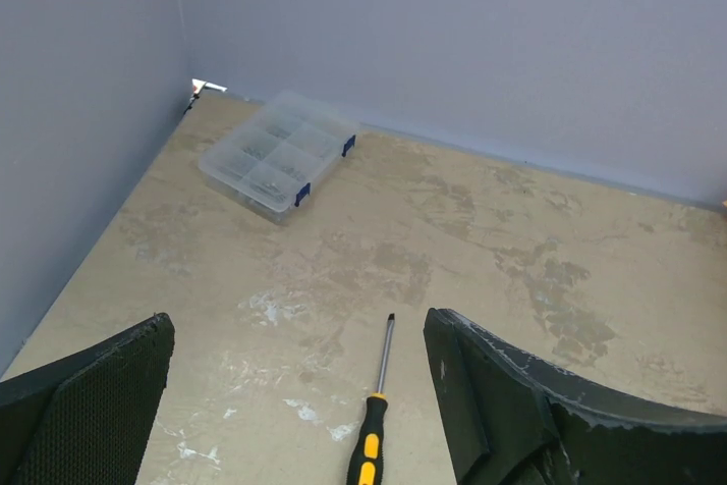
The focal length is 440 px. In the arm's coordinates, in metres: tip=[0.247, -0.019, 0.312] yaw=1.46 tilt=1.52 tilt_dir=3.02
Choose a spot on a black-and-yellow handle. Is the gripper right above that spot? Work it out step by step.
Black-and-yellow handle: pixel (366, 460)
Going straight down, the gripper lands: below the image
Gap right in the image ≈ 0.067 m
Gap up in the image ≈ 0.015 m
Image right, in the arm's axes = (cos(yaw), sin(yaw)) = (cos(1.46), sin(1.46)) = (0.111, 0.994)
Image up, in the arm's axes = (-sin(yaw), cos(yaw)) = (-0.994, 0.111)
Move = gap right × image right + gap up × image up = 0.067 × (0.111, 0.994) + 0.015 × (-0.994, 0.111) = (-0.007, 0.068) m
Target = tip + move = (0.247, -0.019) + (-0.007, 0.068) = (0.240, 0.049) m
Length of the move = √((-0.007)² + 0.068²) = 0.068 m
Lined up (within 0.02 m)? 0.068 ≥ 0.02, so no
